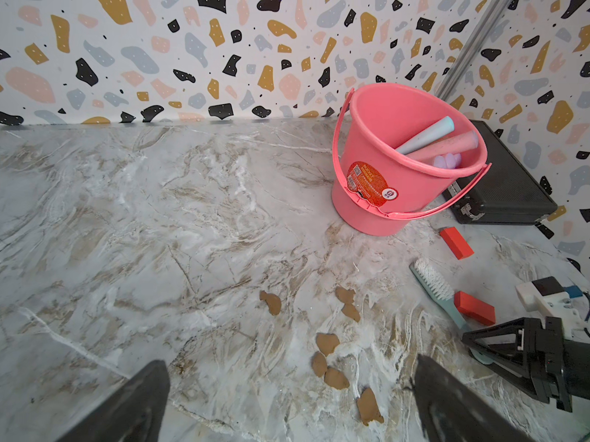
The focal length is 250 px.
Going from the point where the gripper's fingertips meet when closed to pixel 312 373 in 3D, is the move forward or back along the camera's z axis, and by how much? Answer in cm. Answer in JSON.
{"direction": "forward", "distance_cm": 22.5}

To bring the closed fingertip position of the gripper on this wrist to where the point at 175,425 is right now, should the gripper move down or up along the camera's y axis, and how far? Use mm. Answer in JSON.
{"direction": "down", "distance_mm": 156}

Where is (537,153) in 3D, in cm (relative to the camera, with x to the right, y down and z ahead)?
(58.3, -15.2, 61.6)

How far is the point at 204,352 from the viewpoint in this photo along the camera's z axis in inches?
12.09

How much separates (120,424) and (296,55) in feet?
2.121

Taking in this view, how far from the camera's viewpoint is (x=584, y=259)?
0.560 meters

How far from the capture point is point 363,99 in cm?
41.5

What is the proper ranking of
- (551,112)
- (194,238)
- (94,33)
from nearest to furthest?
(194,238), (94,33), (551,112)

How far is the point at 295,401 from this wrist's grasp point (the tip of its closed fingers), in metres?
0.255

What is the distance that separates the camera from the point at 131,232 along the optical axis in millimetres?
380

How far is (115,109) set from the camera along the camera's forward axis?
517 mm

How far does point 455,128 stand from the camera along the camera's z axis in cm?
42.3

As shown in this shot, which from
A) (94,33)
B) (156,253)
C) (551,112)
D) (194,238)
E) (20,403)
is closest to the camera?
(20,403)

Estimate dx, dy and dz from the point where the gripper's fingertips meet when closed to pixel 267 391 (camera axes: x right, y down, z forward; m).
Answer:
(-0.033, 0.142, 0.204)

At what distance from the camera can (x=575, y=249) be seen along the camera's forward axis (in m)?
0.572

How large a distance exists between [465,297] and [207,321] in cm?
41.5

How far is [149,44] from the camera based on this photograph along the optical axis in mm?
462

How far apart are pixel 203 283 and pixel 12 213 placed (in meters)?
0.301

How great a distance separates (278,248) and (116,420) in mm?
351

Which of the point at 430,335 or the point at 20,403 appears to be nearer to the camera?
the point at 20,403

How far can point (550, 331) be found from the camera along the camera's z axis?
0.288 meters

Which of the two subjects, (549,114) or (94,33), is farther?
(549,114)

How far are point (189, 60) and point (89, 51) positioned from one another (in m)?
0.163

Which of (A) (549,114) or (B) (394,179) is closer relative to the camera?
(B) (394,179)

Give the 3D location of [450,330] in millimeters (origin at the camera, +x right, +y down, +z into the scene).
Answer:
(245, 163, 391)

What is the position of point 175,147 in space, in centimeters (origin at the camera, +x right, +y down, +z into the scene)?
(-24.3, -13.8, 50.4)

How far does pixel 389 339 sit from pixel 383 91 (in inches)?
14.83
